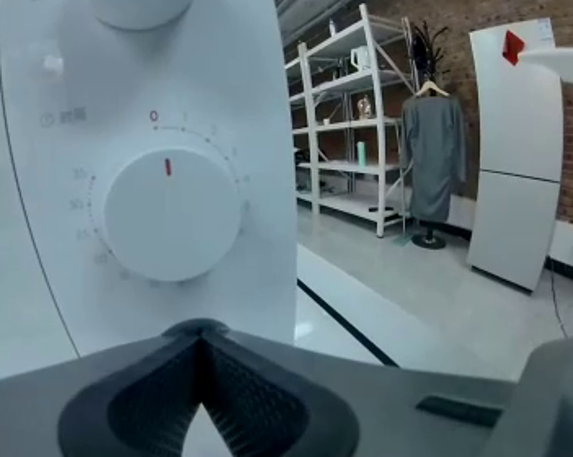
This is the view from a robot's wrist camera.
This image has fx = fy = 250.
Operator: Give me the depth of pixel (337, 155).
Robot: 10.5 ft
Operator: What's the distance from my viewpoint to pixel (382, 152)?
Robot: 6.8 ft
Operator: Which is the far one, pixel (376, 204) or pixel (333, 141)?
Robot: pixel (333, 141)
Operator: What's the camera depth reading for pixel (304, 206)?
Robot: 11.2 ft
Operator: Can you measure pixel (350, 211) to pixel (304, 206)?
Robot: 3.1 ft
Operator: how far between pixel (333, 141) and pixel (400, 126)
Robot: 4.0 ft
